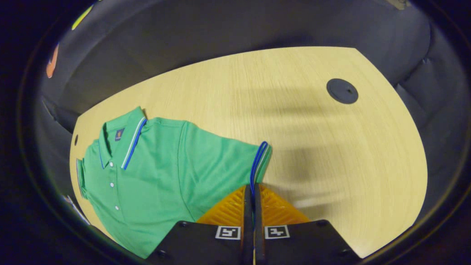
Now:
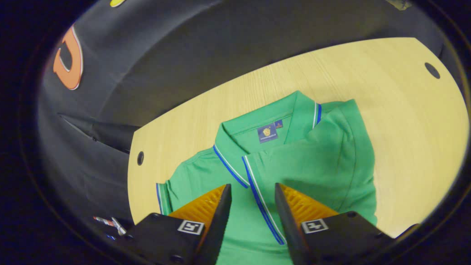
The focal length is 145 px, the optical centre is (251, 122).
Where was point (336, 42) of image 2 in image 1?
[206, 55]
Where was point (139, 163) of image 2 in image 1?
[75, 144]
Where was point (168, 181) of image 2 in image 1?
[83, 159]
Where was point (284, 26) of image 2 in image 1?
[150, 46]
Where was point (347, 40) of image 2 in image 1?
[221, 52]
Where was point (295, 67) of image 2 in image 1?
[157, 82]
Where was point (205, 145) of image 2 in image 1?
[98, 136]
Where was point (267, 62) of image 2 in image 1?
[146, 75]
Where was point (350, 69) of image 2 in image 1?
[190, 85]
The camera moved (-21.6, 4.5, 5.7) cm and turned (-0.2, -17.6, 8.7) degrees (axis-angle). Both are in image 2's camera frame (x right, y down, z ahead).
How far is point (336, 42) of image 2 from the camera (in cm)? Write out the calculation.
Same point in image 1: (206, 55)
Lens distortion: too large to triangulate
Estimated depth ≈ 22.8 cm
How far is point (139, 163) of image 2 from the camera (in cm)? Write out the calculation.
Same point in image 1: (75, 144)
Lens distortion: too large to triangulate
Estimated depth ≈ 33.8 cm
